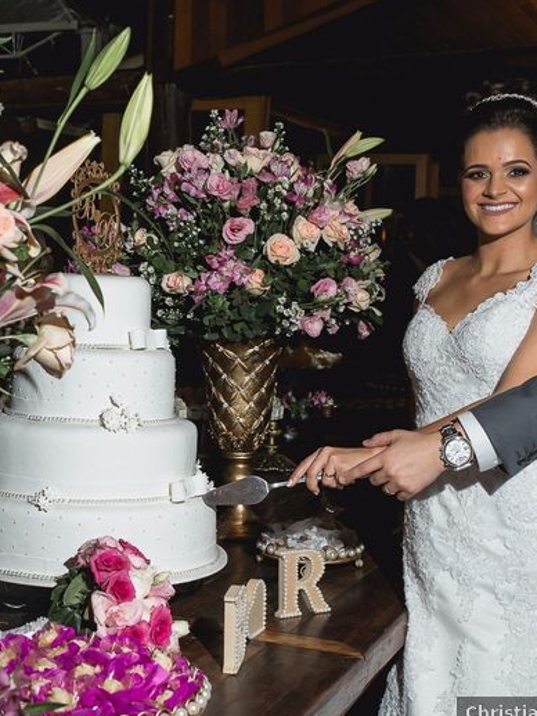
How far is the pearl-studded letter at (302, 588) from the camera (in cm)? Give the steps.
Endpoints: (295, 549), (295, 617)
Physical span ≈ 14.1 cm
Apparent span = 617 - 549 = 68 px
Focal length ≈ 1050 px
Distance from the camera = focal length * physical span / apparent span = 1050 * 14.1 / 68 = 217.7 cm
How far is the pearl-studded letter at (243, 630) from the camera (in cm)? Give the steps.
Endpoints: (238, 584), (237, 673)
Physical span ≈ 15.4 cm
Apparent span = sqrt((238 - 237)^2 + (673 - 584)^2) = 89 px
Distance from the camera = focal length * physical span / apparent span = 1050 * 15.4 / 89 = 181.7 cm
